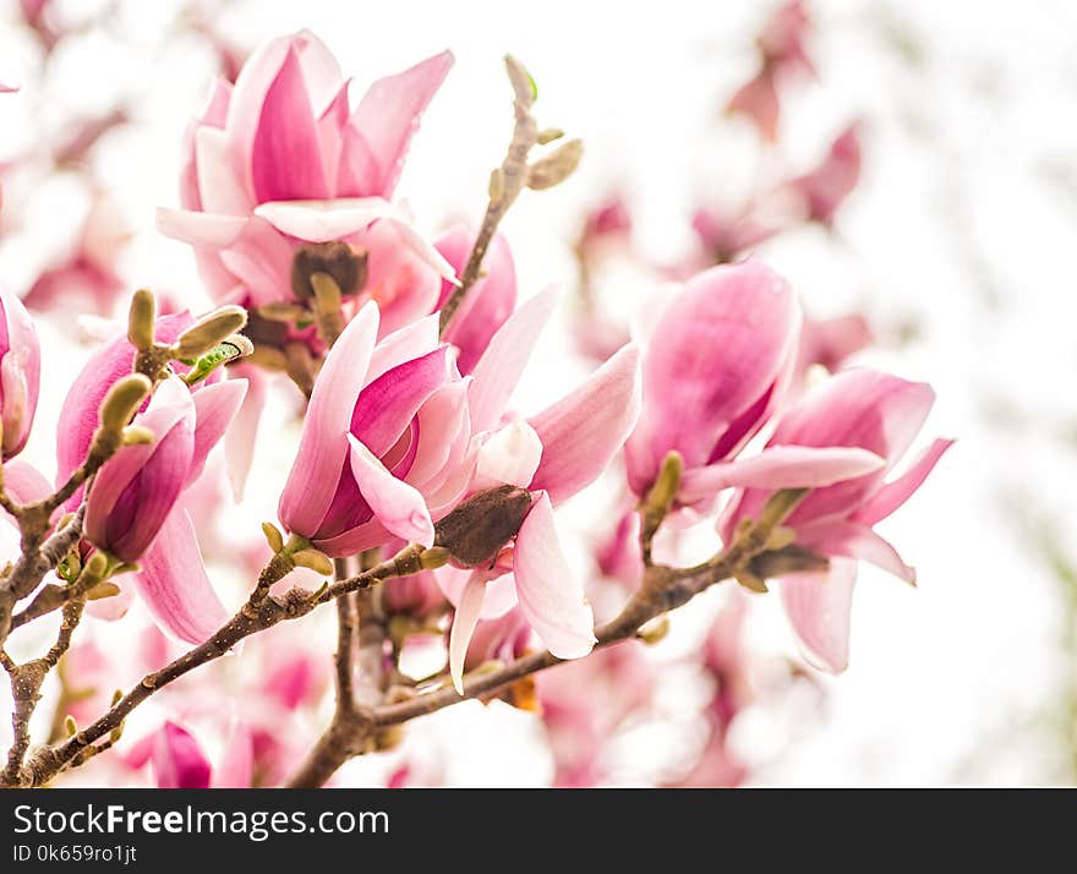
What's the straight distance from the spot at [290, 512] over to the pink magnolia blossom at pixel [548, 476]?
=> approx. 3.2 inches
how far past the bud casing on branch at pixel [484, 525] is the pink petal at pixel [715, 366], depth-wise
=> approx. 3.8 inches
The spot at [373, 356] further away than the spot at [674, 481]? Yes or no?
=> no
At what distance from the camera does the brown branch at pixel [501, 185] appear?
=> approx. 23.7 inches
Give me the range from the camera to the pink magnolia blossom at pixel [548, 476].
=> approx. 20.7 inches
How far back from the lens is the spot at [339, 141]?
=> approx. 23.6 inches
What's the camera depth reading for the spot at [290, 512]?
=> approx. 19.5 inches
